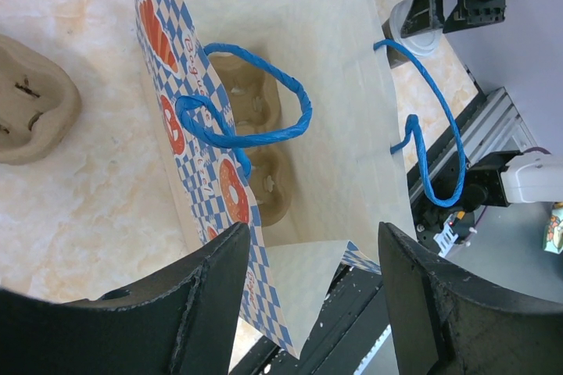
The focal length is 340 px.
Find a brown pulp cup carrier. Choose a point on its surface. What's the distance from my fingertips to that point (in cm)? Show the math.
Where the fingertips would meet: pixel (312, 231), depth ≈ 14.9 cm
Brown pulp cup carrier: pixel (27, 94), depth ≈ 34.0 cm
Forward = object depth - fingertip depth = 34.0 - 14.9 = 19.1 cm
Right of the fingertips ≈ -29.0 cm
Down from the fingertips ≈ -11.4 cm
Straight-line distance = √(forward² + right² + down²) = √(19.1² + (-29.0)² + (-11.4)²) = 36.5 cm
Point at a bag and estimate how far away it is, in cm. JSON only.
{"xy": [313, 35], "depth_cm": 31.4}
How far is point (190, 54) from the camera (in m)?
0.198
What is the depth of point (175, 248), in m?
0.419
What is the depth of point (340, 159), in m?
0.303
